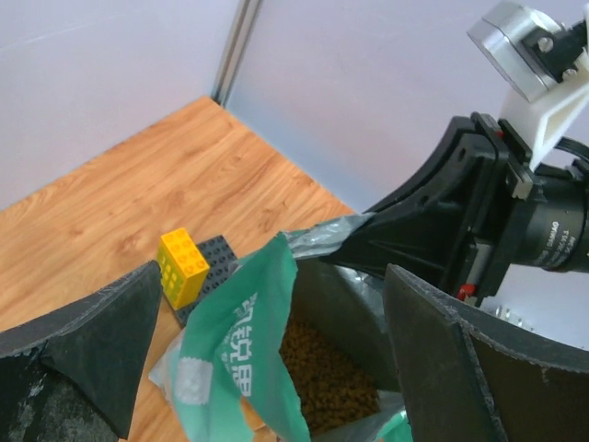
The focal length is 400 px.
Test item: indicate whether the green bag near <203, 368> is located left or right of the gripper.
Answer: left
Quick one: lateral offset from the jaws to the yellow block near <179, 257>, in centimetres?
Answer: left: 11.3 centimetres
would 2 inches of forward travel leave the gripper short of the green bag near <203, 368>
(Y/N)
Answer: N
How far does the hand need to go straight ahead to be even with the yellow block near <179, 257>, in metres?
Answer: roughly 0.188 metres
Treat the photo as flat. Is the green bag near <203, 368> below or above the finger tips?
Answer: below
